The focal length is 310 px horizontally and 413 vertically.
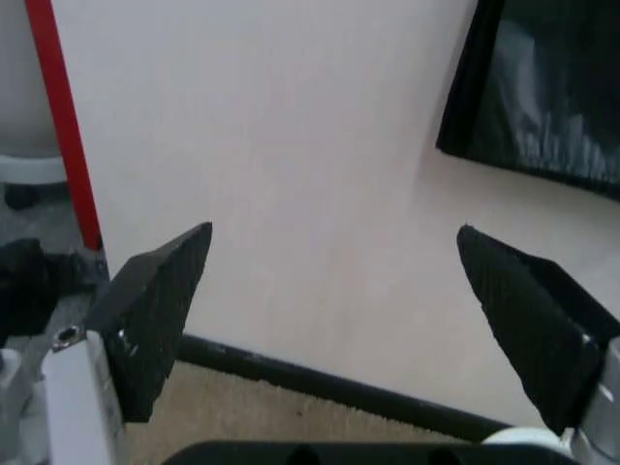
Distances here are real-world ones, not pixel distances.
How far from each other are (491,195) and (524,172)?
0.224 feet

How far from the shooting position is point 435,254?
0.41m

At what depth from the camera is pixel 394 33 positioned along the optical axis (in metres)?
0.30

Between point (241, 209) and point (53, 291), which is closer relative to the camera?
point (241, 209)

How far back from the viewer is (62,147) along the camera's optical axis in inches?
23.22

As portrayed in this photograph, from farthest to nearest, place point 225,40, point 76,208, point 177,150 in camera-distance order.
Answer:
point 76,208 → point 177,150 → point 225,40

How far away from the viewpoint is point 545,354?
83mm

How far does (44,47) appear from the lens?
49.8 cm

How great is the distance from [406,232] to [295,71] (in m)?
0.20

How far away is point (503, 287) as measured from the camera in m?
0.10

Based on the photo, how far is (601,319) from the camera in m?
0.08

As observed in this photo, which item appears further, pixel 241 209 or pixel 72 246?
pixel 72 246

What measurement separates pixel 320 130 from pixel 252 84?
0.08m

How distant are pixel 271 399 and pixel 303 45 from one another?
435 mm

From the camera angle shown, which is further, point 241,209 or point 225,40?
point 241,209

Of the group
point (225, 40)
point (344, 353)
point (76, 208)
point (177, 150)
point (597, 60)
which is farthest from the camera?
point (76, 208)

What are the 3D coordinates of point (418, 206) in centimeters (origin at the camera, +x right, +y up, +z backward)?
(13.4, 2.6, -38.4)

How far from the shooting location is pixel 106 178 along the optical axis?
422 millimetres

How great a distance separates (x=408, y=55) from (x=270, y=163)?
0.17 meters

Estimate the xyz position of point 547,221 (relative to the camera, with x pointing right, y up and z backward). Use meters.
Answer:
(0.286, 0.012, -0.371)

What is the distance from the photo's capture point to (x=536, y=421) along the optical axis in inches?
21.35

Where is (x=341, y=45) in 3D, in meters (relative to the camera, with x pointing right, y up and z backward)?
(0.033, 0.143, -0.314)

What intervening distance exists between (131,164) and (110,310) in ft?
1.26
